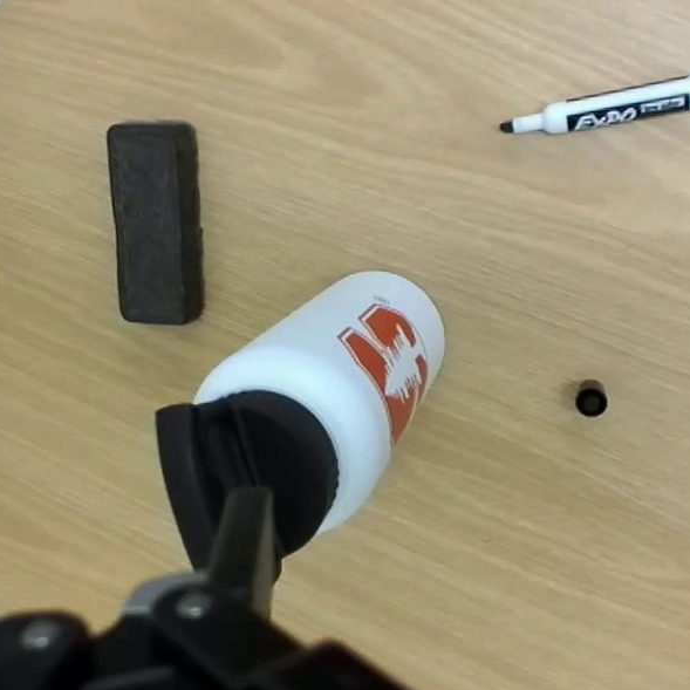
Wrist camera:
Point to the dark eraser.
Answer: 152,223
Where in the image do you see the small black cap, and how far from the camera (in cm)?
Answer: 591,397, 51.5 centimeters
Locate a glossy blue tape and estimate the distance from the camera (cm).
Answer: not in view
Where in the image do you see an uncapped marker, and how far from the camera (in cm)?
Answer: 617,106, 46.3 centimeters
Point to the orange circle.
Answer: not in the image
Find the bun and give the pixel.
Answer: not in frame
